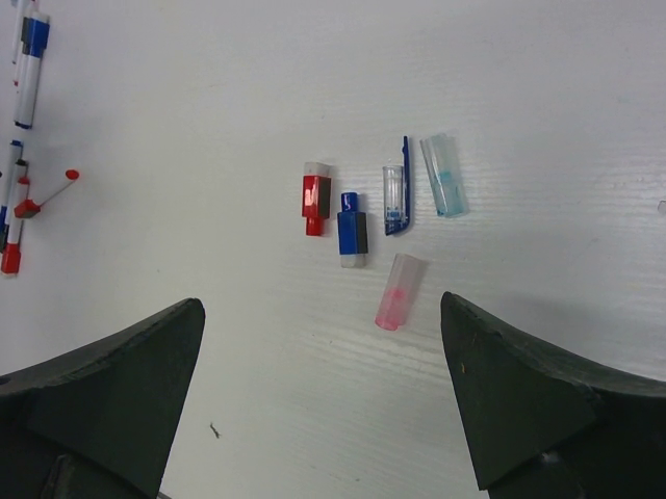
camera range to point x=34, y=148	409 mm.
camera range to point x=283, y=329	252 mm.
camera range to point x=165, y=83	303 mm.
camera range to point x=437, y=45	199 mm.
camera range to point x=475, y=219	192 mm.
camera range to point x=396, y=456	216 mm.
